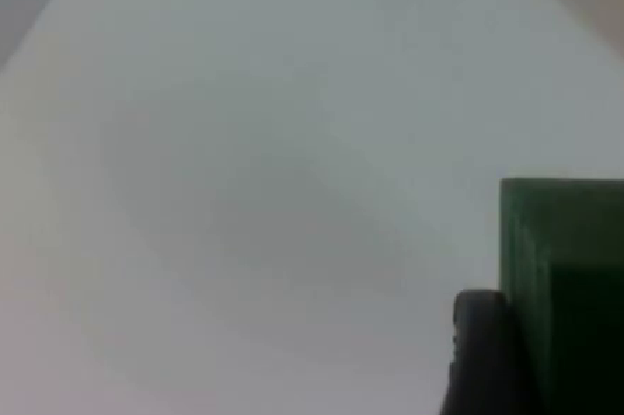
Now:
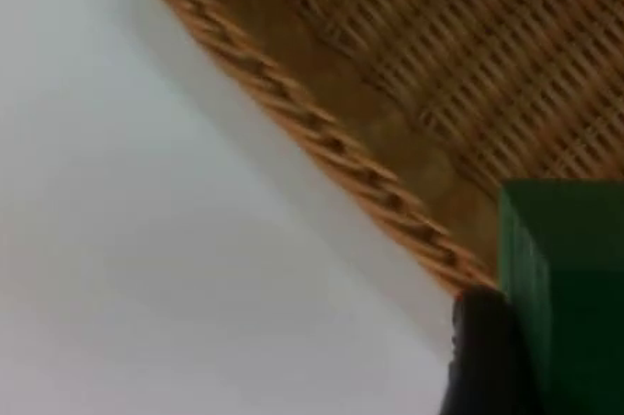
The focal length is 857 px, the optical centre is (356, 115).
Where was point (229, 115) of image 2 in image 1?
out of view
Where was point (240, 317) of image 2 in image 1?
[547, 130]
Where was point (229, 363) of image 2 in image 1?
[536, 168]
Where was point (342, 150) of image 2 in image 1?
out of view
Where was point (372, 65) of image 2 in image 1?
out of view
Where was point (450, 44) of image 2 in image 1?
out of view
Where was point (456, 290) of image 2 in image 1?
out of view
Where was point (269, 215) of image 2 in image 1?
[576, 41]
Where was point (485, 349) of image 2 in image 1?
on the gripper
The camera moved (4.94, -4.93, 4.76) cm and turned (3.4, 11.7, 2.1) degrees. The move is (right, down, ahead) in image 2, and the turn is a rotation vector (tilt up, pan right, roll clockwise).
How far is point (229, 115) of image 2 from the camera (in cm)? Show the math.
In image 1: out of view, so can't triangulate
Depth by eye ≈ 33.8 cm
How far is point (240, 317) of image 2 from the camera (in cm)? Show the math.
In image 1: (547, 130)
Lens distortion: small
With the camera's turn undone = (547, 130) rotated by (-3.4, -11.7, -2.1) degrees = (371, 176)
Disparity in y = 176 − 317 = -141 px
Pixels from centre = 176 − 115 = 61 px
Depth = (focal length × move down − pixels from centre × move ahead) / disparity = (857 × (-4.93) − 61 × 4.76) / (-141) = (-4225.01 − 290.36) / (-141) = -4515.37 / (-141) = 32.0 cm
